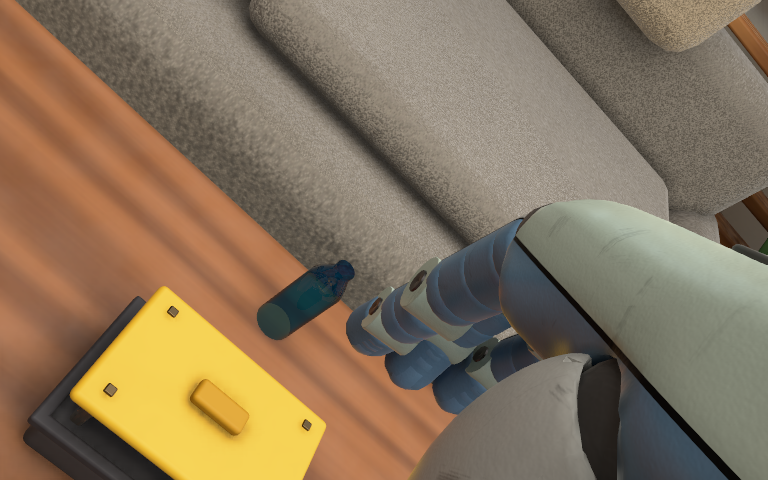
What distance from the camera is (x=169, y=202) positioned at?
55.6 cm

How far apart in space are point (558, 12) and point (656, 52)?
11.24 inches

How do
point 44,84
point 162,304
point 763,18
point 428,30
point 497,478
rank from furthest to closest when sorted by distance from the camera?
1. point 763,18
2. point 428,30
3. point 44,84
4. point 162,304
5. point 497,478

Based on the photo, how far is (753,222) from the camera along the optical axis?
10.034 ft

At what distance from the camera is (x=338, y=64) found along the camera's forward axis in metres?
1.26

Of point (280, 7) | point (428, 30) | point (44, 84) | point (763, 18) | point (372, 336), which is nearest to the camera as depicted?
point (372, 336)

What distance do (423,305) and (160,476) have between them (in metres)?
0.32

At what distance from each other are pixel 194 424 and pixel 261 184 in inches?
34.51

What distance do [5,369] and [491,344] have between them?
0.34m

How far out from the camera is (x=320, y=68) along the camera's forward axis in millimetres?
1267

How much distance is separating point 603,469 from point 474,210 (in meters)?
1.29

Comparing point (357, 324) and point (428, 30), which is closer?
point (357, 324)

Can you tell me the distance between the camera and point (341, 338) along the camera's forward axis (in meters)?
0.61

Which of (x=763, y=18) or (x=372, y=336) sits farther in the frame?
(x=763, y=18)

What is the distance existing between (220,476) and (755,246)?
3.22 m

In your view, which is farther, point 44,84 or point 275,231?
point 275,231

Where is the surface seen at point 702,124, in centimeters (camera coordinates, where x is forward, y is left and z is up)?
(201.5, -89.6, 32.5)

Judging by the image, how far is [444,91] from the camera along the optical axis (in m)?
1.43

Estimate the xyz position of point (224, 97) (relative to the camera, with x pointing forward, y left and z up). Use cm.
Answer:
(119.7, 26.7, 23.8)

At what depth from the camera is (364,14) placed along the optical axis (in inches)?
53.40

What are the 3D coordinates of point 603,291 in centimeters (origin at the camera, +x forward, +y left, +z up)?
(8.5, -2.6, -0.6)

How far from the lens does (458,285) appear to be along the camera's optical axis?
5.39 inches

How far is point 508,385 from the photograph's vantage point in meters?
0.08
